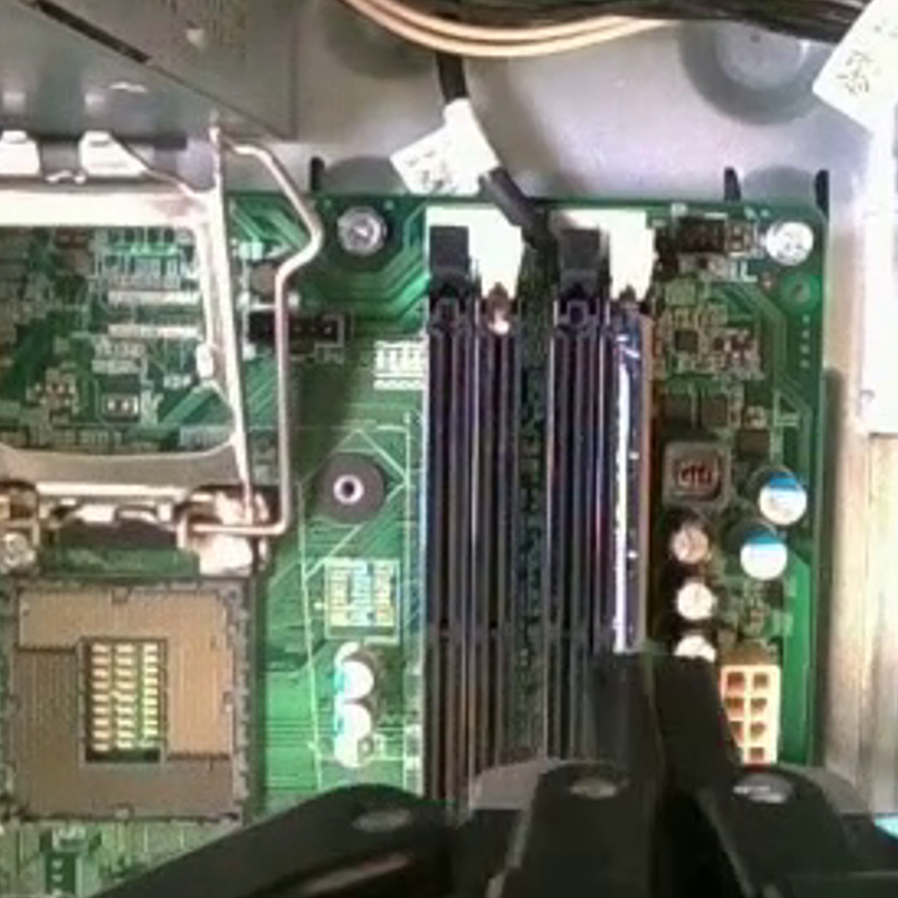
Q: I need the actual distance from the ram seen at column 634, row 493 to the CPU socket seen at column 119, row 689, not the on-screen one.
[A] 95 millimeters
[B] 49 millimeters
A: [A] 95 millimeters
Q: Please tell me the depth of the CPU socket seen at column 119, row 689 as seen from the camera.
[A] 218 millimeters
[B] 125 millimeters
A: [A] 218 millimeters
Q: how wide would u say the CPU socket seen at column 119, row 689 is
[A] 6 millimeters
[B] 21 millimeters
[C] 39 millimeters
[D] 11 millimeters
A: [C] 39 millimeters
